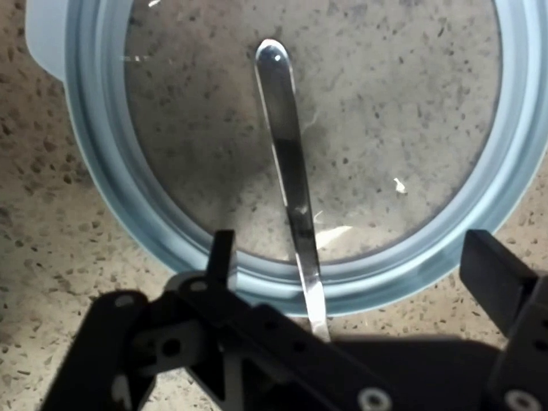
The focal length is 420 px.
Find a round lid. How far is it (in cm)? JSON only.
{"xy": [397, 61], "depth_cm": 17.0}
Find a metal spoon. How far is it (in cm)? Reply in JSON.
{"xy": [274, 76], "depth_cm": 16.4}
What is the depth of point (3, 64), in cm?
14.9
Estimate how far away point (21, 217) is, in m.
0.16
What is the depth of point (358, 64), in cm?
16.8
